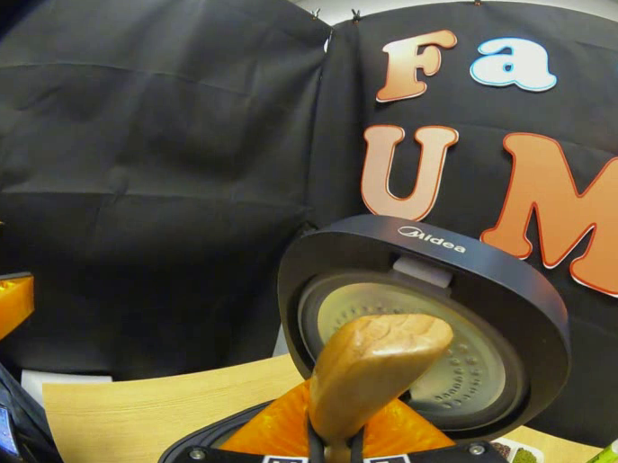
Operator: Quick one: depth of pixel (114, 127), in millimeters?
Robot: 658 millimetres
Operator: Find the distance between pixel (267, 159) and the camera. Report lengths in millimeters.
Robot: 895 millimetres
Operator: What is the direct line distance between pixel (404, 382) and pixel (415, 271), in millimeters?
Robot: 59 millimetres
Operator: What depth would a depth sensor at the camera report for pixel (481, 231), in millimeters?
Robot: 551 millimetres
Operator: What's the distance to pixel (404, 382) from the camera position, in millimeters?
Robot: 74 millimetres
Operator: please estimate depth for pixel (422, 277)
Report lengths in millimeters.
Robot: 118 millimetres
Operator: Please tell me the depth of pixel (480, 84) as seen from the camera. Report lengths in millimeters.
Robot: 545 millimetres
